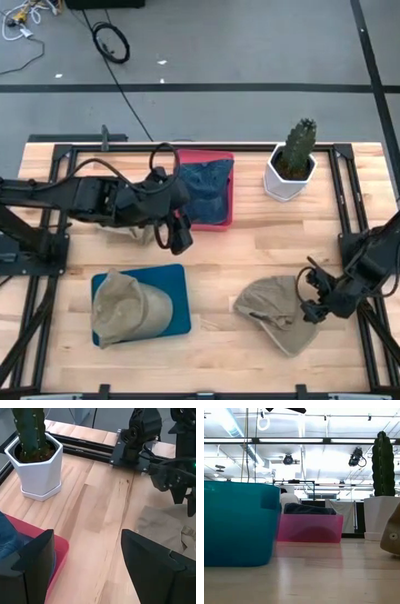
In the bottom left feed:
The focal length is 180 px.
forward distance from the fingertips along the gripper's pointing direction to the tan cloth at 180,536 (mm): 290
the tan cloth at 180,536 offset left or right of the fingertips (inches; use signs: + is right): 10.1
